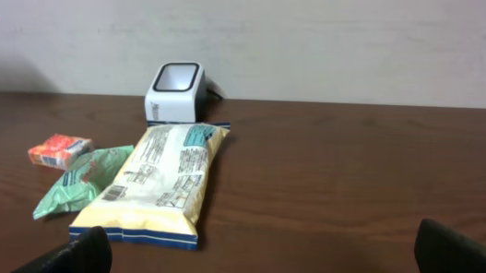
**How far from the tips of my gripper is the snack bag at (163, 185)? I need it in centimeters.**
Approx. 26cm

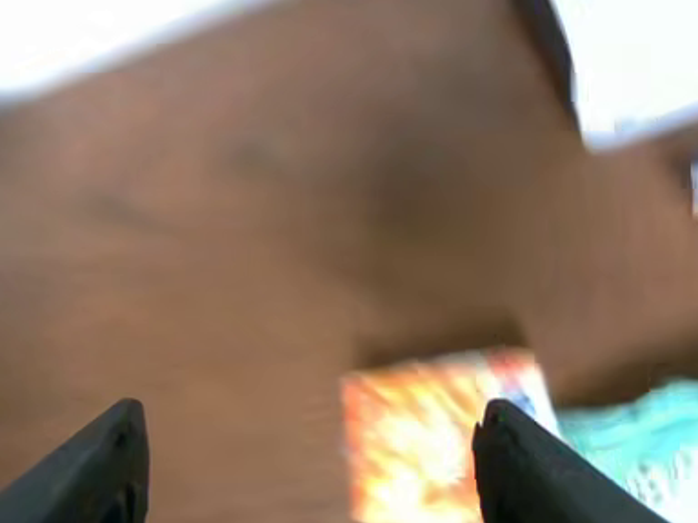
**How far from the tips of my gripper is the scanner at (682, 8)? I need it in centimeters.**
Approx. 21cm

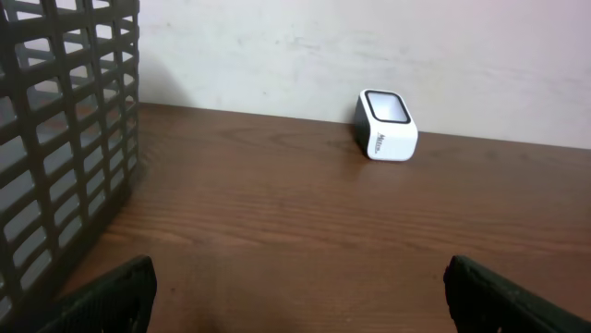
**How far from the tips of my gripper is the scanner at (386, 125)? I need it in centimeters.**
Approx. 43cm

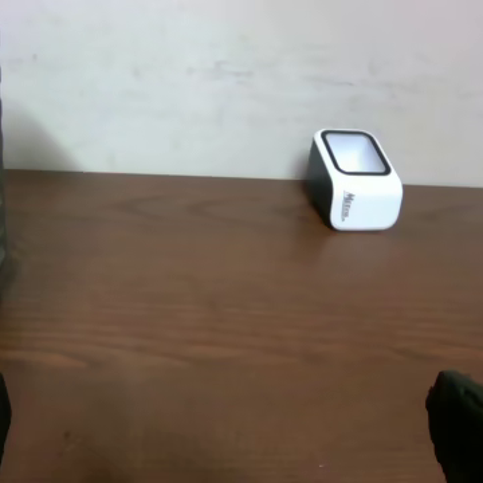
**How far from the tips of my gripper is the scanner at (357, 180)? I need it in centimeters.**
Approx. 44cm

